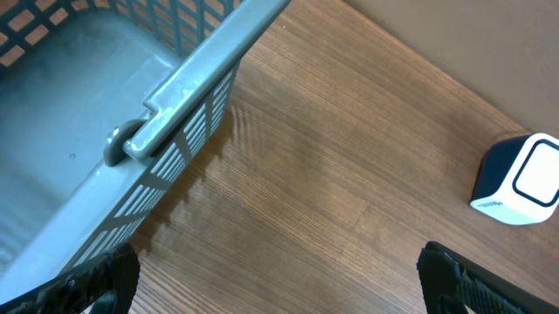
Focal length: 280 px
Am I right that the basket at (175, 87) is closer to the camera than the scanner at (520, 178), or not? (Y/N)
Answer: Y
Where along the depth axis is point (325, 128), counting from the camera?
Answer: ~0.431 m
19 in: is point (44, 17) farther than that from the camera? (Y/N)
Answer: N
